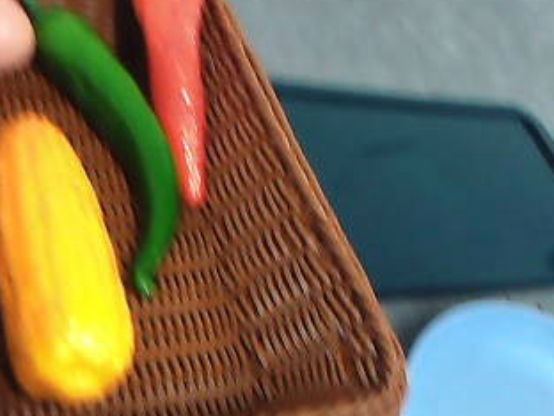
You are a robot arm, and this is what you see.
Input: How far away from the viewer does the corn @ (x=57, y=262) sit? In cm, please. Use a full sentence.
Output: The estimated depth of the corn @ (x=57, y=262) from the camera is 30.6 cm.
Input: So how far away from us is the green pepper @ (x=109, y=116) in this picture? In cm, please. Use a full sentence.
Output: The image puts the green pepper @ (x=109, y=116) at a depth of 41.3 cm.
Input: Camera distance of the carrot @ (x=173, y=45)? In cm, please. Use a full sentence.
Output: The carrot @ (x=173, y=45) has a depth from the camera of 42.9 cm.
